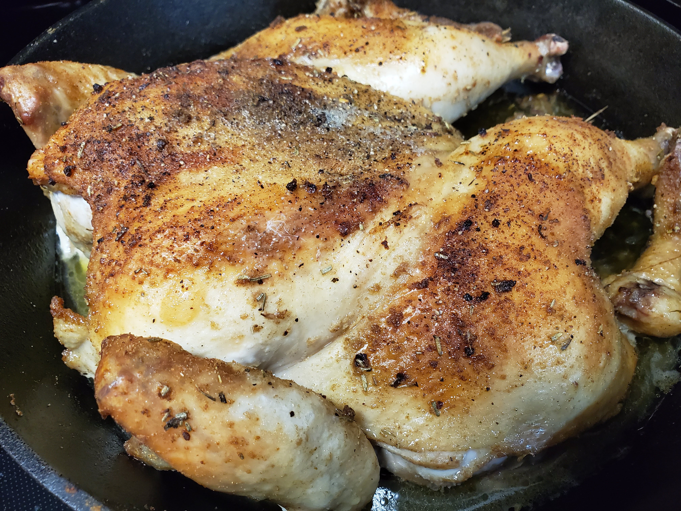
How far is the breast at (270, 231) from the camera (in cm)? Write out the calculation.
Edges: (37, 151), (453, 148)
Physical span ≈ 16.6 cm
Span in the image = √((453 − 37)² + (151 − 148)²) = 416 px
Focal length ≈ 510 px
Distance = focal length × physical span ÷ span in the image = 510 × 16.6 ÷ 416 = 20.4 cm
